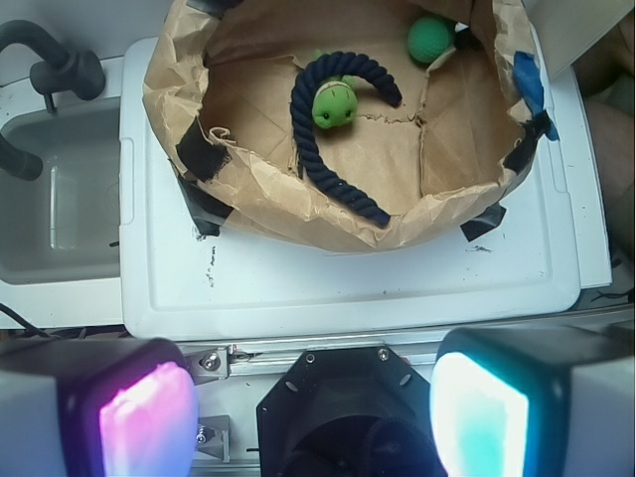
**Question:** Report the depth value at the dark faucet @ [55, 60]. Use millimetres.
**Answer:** 281 mm

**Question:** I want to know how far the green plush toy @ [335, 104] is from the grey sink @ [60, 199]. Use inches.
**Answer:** 13.6 in

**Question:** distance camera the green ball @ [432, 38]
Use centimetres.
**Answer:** 26.7 cm

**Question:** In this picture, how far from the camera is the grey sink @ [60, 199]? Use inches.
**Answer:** 14.9 in

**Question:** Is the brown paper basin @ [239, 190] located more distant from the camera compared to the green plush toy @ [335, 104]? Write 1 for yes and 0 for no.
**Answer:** 0

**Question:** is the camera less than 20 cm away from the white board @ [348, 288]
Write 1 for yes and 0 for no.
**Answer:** 0

